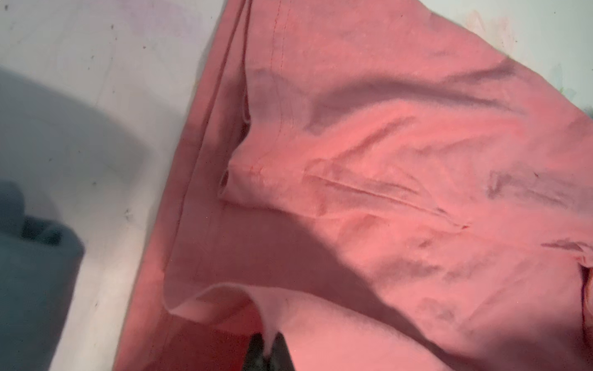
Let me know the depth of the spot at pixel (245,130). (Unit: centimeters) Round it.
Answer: Approximately 15 cm.
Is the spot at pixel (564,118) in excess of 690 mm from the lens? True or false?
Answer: False.
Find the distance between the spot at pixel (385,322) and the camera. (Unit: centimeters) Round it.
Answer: Approximately 19 cm.
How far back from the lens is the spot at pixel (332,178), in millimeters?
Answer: Approximately 168 mm.
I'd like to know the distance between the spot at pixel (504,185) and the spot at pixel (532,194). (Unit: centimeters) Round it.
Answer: Approximately 4 cm.
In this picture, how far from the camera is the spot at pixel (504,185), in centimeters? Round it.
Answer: Approximately 24 cm.
